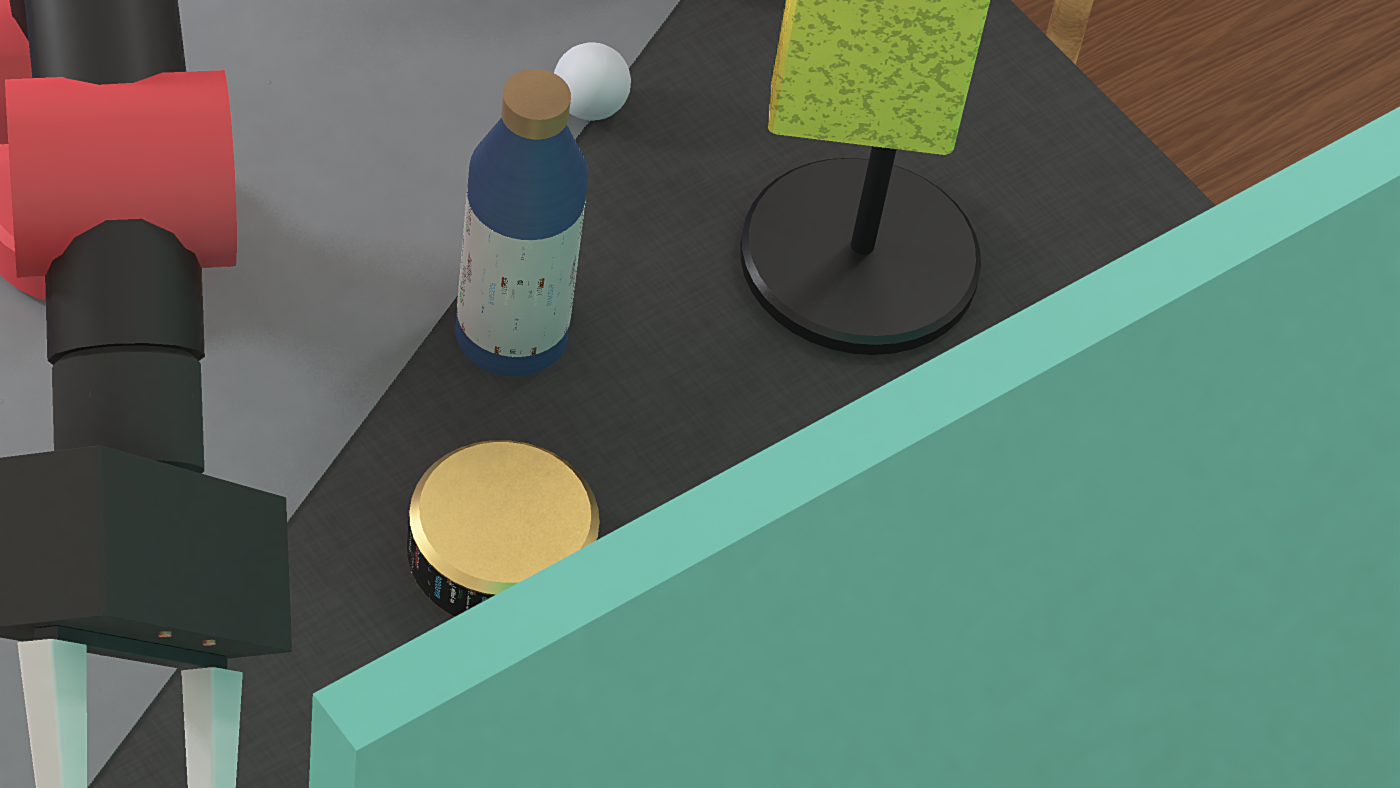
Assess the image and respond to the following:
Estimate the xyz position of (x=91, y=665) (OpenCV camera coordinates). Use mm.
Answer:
(-266, 119, 1596)

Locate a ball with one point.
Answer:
[594,80]

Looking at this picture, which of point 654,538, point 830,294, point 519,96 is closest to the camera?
point 654,538

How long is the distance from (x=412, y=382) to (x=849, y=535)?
0.726 metres

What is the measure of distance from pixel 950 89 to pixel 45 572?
15.09 inches

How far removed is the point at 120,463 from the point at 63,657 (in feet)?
0.230

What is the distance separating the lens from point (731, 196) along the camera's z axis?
180.0 centimetres

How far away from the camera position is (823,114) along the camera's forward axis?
1.390m

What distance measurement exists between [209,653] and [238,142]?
474mm

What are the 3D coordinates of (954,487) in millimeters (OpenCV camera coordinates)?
(72, 26, 1029)

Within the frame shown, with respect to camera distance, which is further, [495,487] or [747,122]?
[747,122]

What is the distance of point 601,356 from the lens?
173.1cm

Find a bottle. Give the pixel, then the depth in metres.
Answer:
(522,231), 1.634 metres

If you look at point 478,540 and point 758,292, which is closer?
point 478,540

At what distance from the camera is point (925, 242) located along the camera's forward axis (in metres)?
1.777

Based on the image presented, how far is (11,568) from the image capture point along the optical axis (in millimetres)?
1262

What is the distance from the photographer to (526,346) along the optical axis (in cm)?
170.1

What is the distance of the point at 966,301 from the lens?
1760mm

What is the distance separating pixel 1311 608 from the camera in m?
1.306
